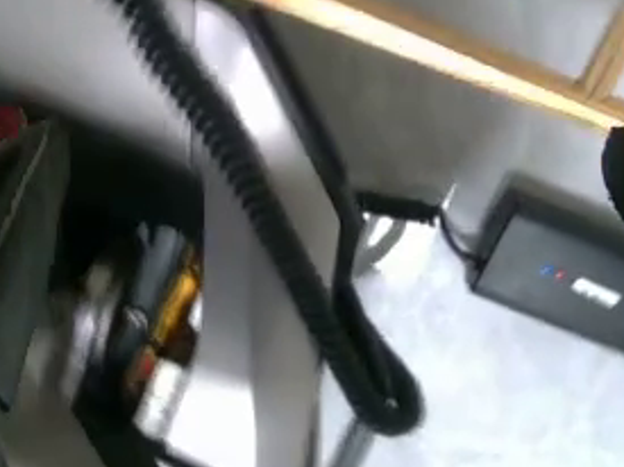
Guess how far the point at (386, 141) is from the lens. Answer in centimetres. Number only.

67.1

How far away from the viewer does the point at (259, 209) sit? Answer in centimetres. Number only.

45.2

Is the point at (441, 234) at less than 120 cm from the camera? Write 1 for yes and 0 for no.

1

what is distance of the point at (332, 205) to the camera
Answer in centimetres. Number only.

46.5

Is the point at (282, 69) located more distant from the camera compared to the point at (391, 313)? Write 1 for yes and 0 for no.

0

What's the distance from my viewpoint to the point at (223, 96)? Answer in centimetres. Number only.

42.9

